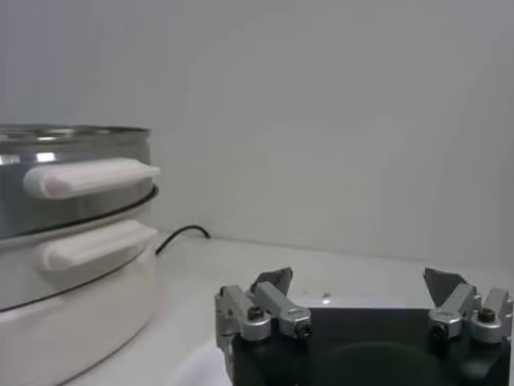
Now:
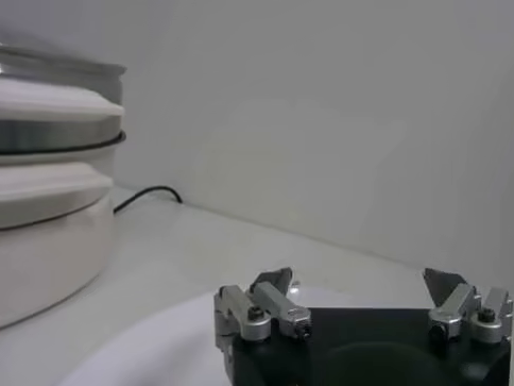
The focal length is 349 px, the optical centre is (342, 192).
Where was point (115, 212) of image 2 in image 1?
[156, 256]
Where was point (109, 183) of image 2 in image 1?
[155, 233]
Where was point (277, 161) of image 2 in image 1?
[291, 185]
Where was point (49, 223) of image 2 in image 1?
[111, 275]
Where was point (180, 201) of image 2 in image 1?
[207, 236]
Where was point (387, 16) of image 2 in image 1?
[368, 39]
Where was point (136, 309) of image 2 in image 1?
[191, 339]
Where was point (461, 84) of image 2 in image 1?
[447, 88]
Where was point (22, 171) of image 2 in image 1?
[89, 236]
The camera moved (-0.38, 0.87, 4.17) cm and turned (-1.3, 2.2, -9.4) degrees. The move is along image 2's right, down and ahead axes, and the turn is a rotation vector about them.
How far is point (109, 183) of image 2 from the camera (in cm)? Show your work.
Same point in image 1: (155, 233)
Lens distortion: small
With the camera's turn undone = (155, 233) rotated by (1.3, -2.2, 9.4) degrees = (134, 193)
Parallax in x = 134 - 109 = 25 px
Pixels from centre = 134 - 342 = -208 px
Depth = (focal length × move right - pixels from centre × move ahead) / parallax = (349 × (-0.38) - (-208) × 4.17) / 25 = (-132.62 - (-867.36)) / 25 = 734.74 / 25 = 29.4 cm
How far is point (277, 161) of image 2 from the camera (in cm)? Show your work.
Same point in image 1: (291, 185)
Lens distortion: small
With the camera's turn undone = (291, 185) rotated by (1.3, -2.2, 9.4) degrees = (280, 168)
Parallax in y = 168 - 161 = 7 px, too small to triangulate
Depth by eye ≈ 58.4 cm
